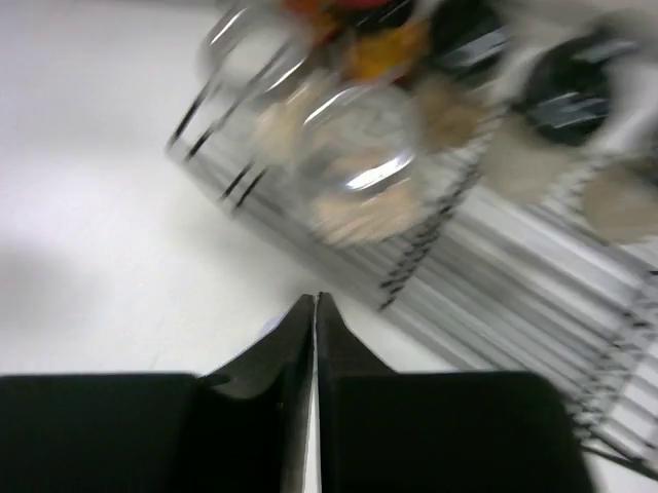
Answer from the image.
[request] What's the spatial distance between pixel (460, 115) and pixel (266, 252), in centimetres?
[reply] 27.0 centimetres.
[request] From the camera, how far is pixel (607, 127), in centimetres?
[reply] 21.1 centimetres.
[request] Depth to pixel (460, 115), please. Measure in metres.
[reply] 0.278 metres.
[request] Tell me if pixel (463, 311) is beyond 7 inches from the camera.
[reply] Yep.
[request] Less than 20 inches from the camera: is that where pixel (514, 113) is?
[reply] Yep.
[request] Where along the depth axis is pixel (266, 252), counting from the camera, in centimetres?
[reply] 47.1 centimetres.
